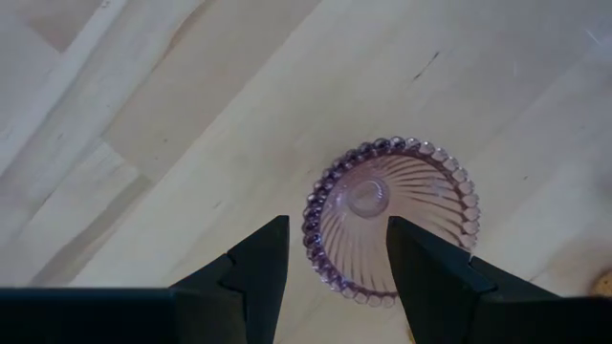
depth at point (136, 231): 20.8 cm.
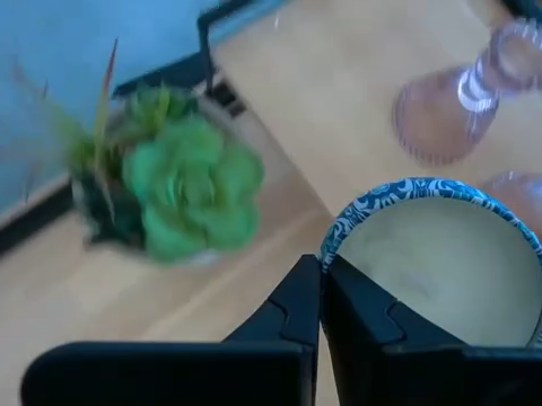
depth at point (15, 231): 36.5 cm.
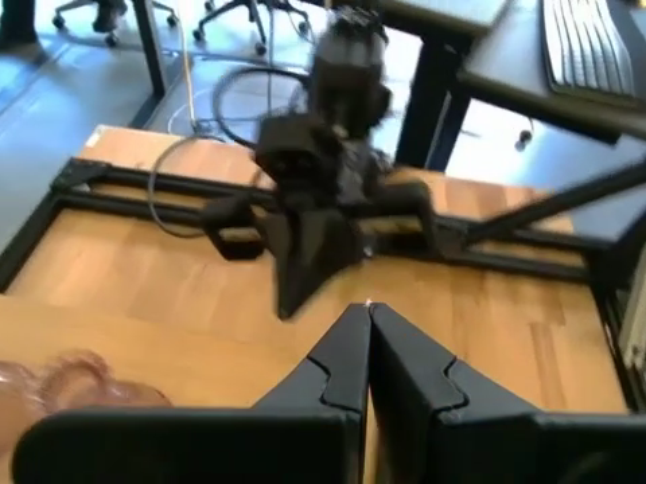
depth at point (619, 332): 52.3 cm.
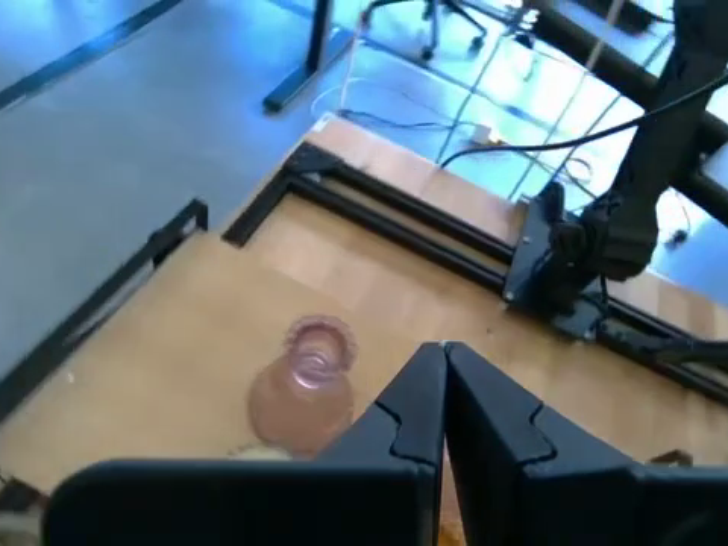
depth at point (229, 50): 212.5 cm.
